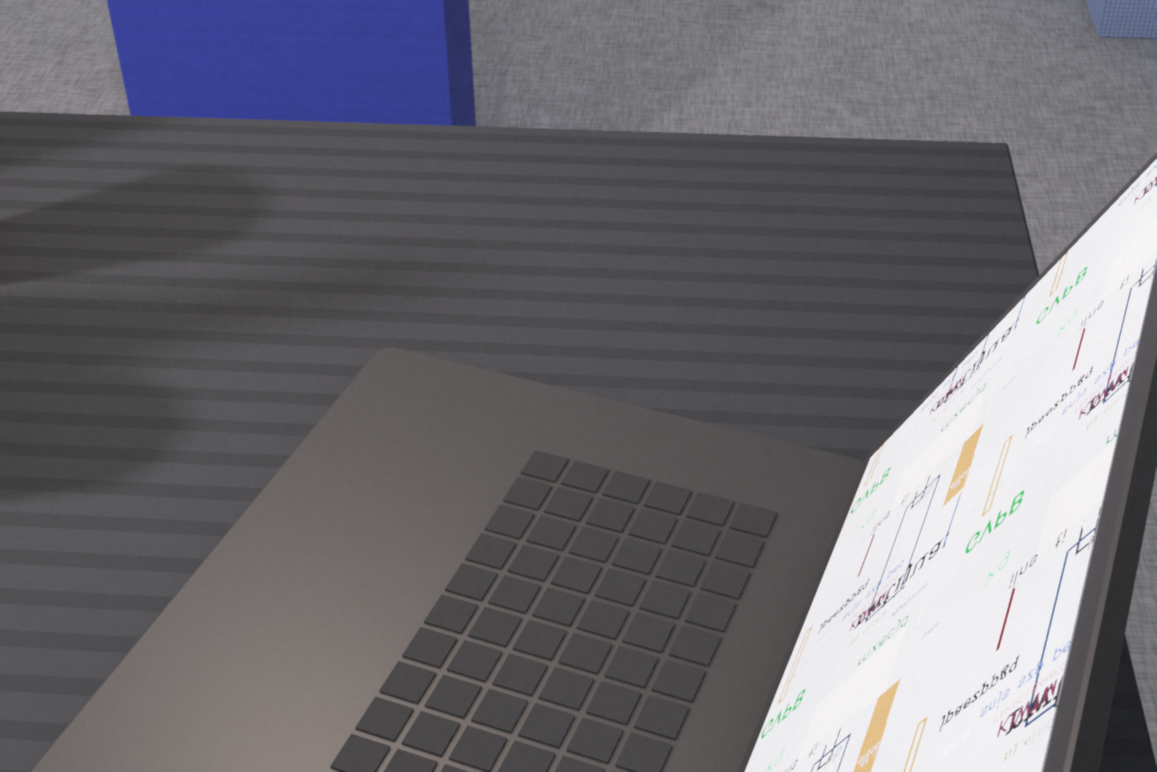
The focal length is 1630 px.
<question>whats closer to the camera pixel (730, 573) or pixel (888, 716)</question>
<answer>Pixel (888, 716)</answer>
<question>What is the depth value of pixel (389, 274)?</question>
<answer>85.4 cm</answer>
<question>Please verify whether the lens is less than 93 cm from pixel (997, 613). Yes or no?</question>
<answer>Yes</answer>
